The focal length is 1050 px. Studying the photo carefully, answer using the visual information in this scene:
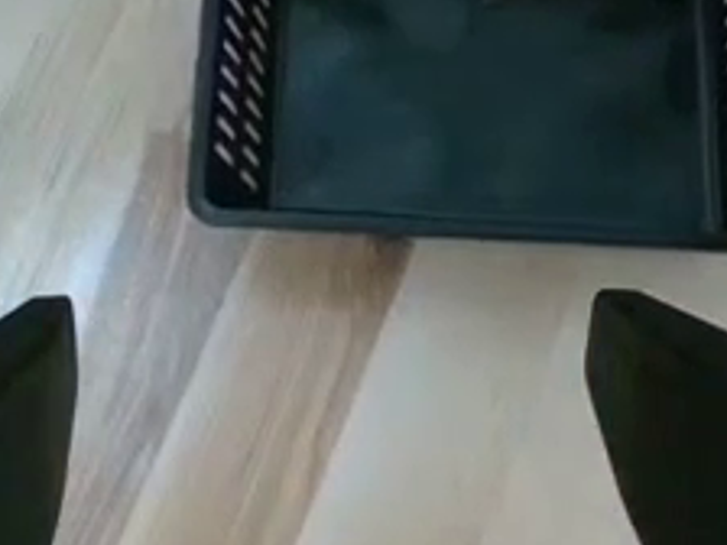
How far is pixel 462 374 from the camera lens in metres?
0.300

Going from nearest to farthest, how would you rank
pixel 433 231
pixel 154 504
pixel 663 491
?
pixel 663 491
pixel 433 231
pixel 154 504

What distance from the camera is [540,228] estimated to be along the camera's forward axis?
0.260 meters

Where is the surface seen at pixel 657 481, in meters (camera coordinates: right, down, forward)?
(0.025, 0.018, 0.097)

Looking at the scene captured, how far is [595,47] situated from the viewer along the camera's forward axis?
0.318 m

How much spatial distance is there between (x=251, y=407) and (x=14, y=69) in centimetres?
12.6

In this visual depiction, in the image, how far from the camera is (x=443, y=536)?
293mm

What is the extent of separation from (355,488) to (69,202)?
0.115 meters

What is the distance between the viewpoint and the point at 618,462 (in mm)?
105

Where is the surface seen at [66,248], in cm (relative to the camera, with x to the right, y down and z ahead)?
(-8.7, -0.7, 30.2)

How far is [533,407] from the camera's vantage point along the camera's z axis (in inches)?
11.79

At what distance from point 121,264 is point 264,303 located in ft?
0.141

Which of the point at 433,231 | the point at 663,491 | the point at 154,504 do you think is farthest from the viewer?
the point at 154,504

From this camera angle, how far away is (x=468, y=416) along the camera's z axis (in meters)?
0.298

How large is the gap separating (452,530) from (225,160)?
116 mm

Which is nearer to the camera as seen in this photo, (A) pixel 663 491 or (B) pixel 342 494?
(A) pixel 663 491

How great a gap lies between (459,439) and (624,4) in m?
0.138

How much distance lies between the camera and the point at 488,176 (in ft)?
1.017

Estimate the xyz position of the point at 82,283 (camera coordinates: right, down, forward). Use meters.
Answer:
(-0.082, 0.003, 0.300)

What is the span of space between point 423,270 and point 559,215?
42 mm

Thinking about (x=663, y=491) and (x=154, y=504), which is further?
(x=154, y=504)

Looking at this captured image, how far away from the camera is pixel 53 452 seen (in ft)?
0.315
